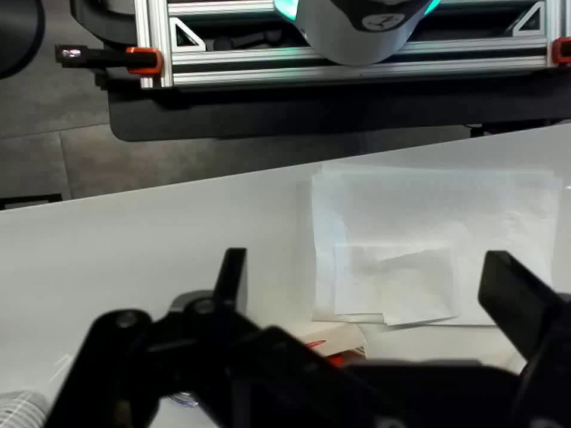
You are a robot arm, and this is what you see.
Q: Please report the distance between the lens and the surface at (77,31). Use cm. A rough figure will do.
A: 134
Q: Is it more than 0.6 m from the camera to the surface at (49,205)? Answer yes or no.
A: no
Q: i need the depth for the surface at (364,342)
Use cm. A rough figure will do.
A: 52
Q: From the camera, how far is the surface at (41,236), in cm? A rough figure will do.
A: 51
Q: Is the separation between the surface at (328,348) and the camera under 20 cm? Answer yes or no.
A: no
